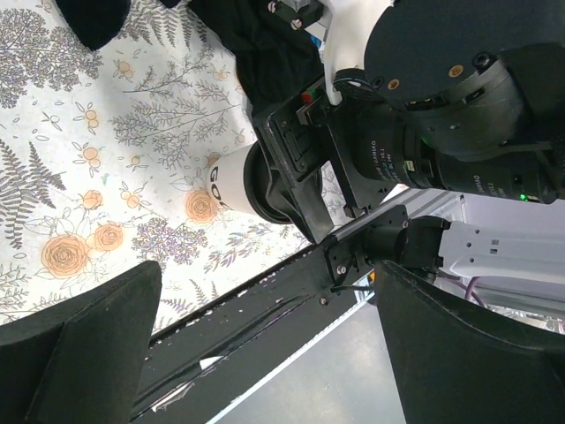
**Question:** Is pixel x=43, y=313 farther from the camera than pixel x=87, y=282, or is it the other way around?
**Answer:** pixel x=87, y=282

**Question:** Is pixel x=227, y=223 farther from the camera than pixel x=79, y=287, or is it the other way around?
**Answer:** pixel x=227, y=223

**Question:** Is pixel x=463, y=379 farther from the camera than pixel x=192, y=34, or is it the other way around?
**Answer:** pixel x=192, y=34

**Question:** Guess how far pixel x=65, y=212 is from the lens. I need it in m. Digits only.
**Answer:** 0.347

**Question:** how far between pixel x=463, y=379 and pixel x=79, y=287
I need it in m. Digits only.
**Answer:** 0.361

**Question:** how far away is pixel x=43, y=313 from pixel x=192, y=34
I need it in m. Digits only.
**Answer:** 0.404

